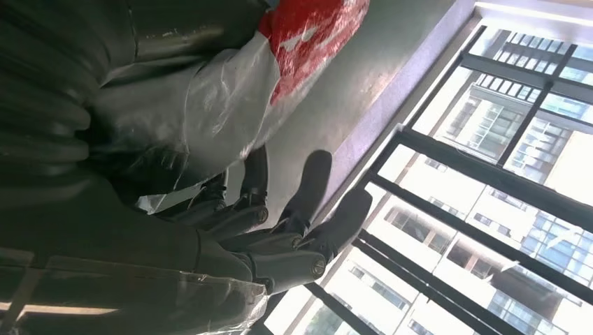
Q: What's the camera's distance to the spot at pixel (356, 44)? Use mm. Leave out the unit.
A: 595
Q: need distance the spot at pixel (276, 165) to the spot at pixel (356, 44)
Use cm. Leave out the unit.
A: 29.0
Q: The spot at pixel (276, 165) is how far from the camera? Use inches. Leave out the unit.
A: 22.7
